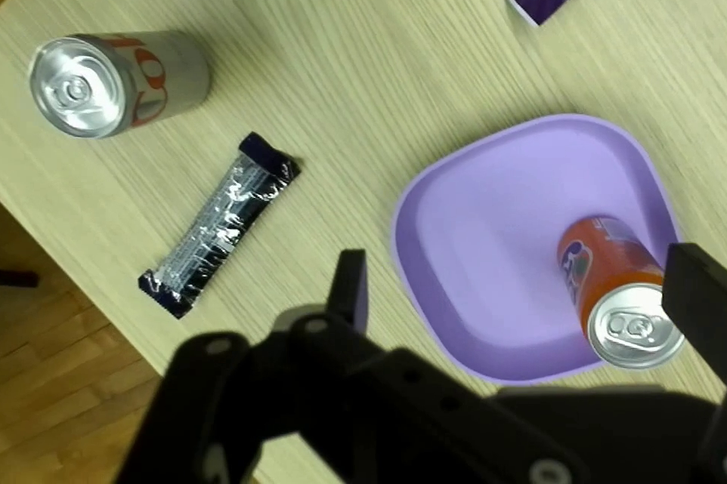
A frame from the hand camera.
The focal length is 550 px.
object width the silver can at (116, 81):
2 inches
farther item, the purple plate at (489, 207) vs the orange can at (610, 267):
the purple plate
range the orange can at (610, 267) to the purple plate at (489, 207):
4 inches
